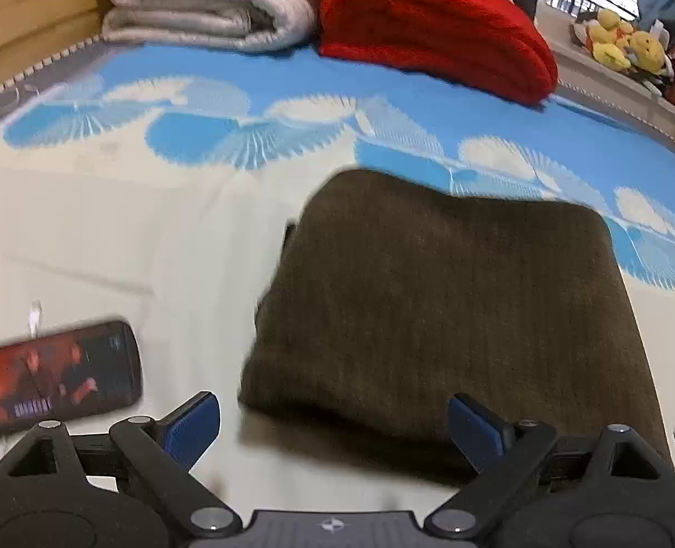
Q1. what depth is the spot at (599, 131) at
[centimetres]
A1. 88 cm

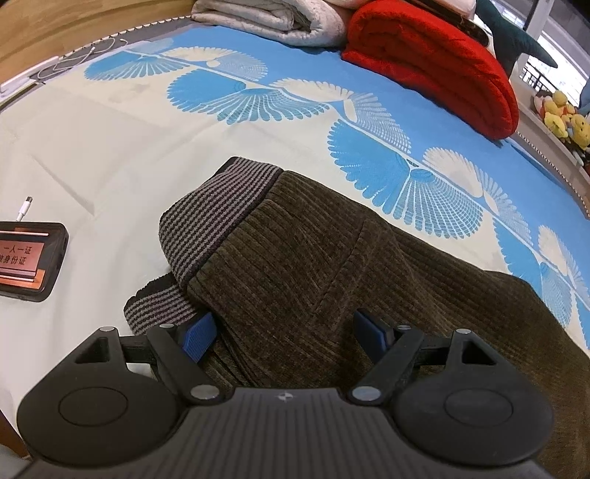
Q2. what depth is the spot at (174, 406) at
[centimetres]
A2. 5 cm

